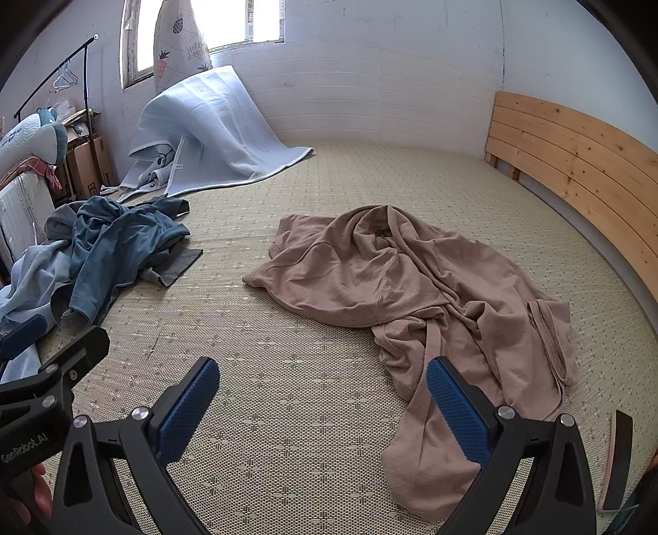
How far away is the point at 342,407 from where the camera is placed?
215 millimetres

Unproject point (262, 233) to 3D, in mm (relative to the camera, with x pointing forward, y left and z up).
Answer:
(441, 111, 92)

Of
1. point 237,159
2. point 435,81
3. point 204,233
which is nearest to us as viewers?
point 204,233

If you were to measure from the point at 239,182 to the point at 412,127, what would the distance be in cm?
92.0

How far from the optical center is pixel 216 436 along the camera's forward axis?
0.187 m

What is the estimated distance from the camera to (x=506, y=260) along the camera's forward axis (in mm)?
355

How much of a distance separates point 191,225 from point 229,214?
0.293 feet

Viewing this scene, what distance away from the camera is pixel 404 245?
13.37 inches

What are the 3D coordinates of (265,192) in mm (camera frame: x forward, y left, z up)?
(591, 149, 230)

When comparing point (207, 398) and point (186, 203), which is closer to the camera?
point (207, 398)

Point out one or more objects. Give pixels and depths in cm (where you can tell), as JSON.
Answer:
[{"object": "crumpled tan garment", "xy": [370, 272], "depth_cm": 31.6}, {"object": "wooden headboard", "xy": [576, 161]}]

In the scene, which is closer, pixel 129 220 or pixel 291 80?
pixel 129 220

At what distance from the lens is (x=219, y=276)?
35.2 cm

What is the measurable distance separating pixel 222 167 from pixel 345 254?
22.79 inches

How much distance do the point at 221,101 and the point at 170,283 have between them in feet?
2.494

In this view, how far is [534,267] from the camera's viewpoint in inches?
14.98

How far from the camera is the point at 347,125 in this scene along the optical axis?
1032 mm

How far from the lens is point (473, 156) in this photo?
1103 mm
